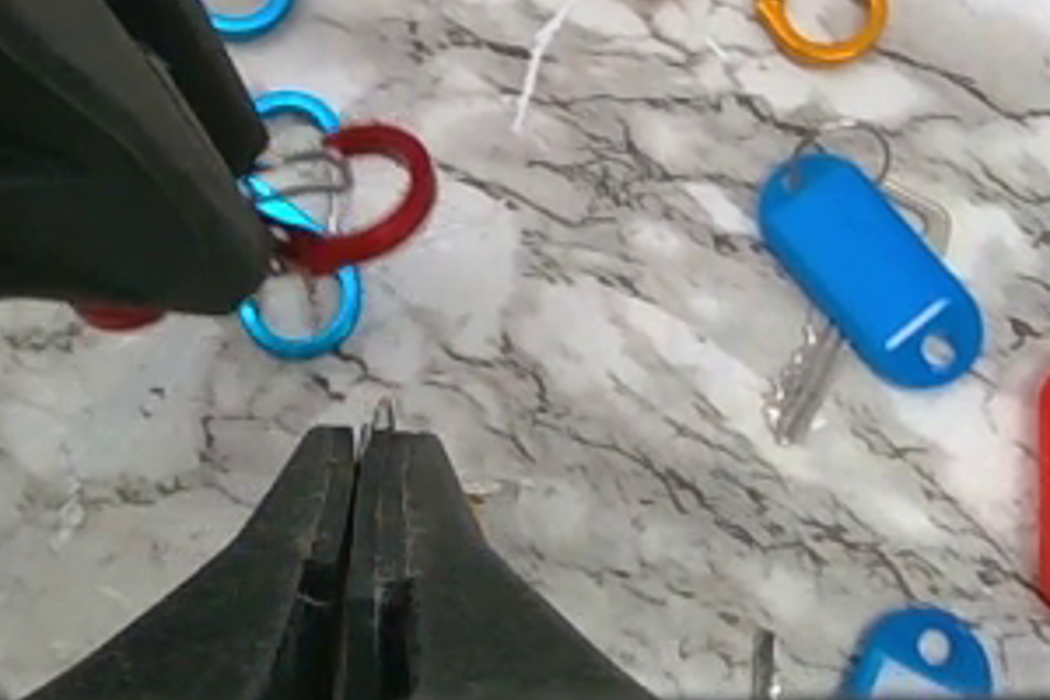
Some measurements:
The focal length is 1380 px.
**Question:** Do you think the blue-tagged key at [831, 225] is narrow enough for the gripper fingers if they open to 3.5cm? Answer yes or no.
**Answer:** yes

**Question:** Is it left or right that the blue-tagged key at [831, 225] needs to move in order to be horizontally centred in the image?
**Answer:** left

